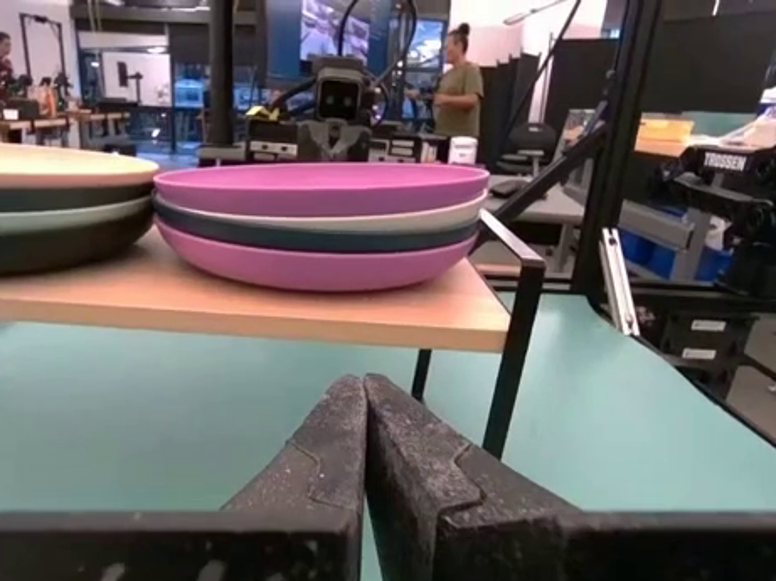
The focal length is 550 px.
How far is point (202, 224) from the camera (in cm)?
25.6
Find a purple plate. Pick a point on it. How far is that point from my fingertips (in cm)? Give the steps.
Where the fingertips would meet: at (368, 403), depth ≈ 11.0 cm
Purple plate: at (206, 194), depth ≈ 25.0 cm
Forward = object depth − fingertip depth = 25.0 − 11.0 = 14.0 cm
Right of the fingertips ≈ -6.1 cm
Down from the fingertips ≈ -7.1 cm
Straight-line distance = √(forward² + right² + down²) = √(14.0² + (-6.1)² + (-7.1)²) = 16.8 cm
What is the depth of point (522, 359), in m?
0.243
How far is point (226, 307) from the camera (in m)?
0.252
